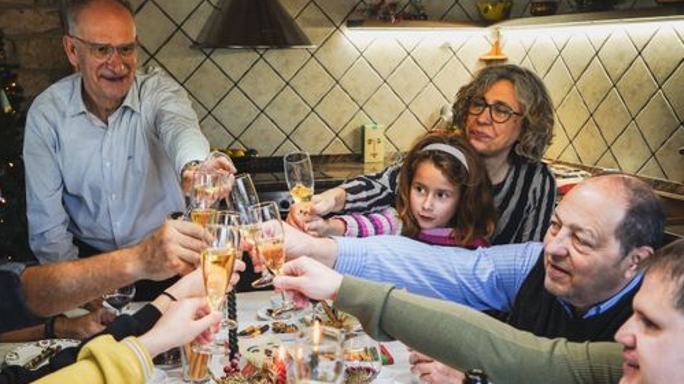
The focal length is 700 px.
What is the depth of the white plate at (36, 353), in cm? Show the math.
Edge pixels: (2, 362), (77, 345)
Physical size ≈ 20.9 cm
Size in the image = √((77 - 2)² + (362 - 345)²) = 77 px
Distance from the camera = focal length · physical size / size in the image = 700 · 20.9 / 77 = 190.0 cm
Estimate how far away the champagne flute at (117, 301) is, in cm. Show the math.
Edge pixels: (102, 305), (135, 289)
Physical size ≈ 10.0 cm
Size in the image = √((135 - 102)² + (305 - 289)²) = 37 px
Distance from the camera = focal length · physical size / size in the image = 700 · 10.0 / 37 = 189.2 cm
